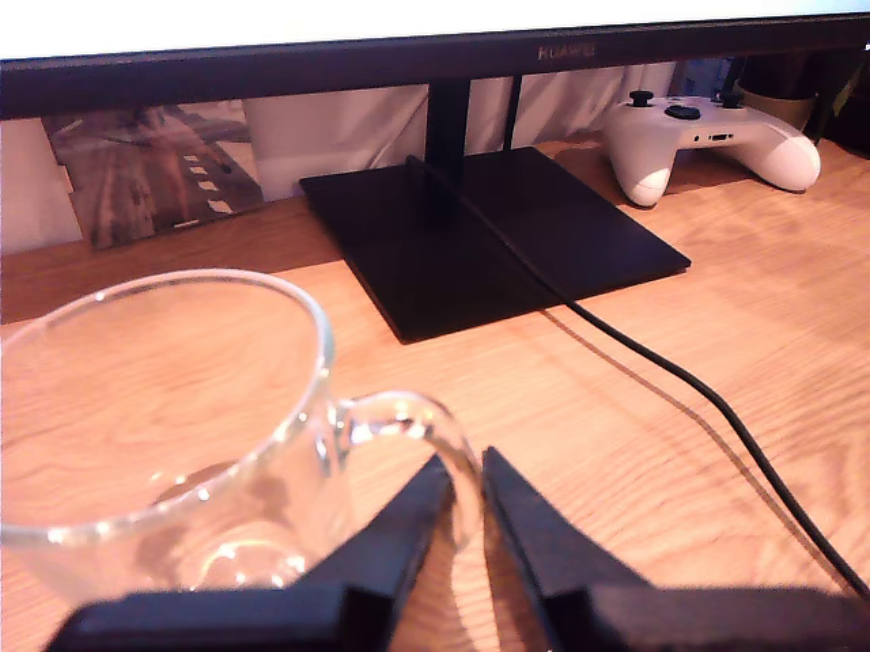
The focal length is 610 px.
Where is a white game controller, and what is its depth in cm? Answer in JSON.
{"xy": [645, 128], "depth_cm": 43.0}
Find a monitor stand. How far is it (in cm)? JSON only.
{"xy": [430, 265], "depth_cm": 34.1}
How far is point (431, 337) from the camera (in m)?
0.297
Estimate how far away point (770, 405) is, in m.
0.274
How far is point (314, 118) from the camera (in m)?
0.398
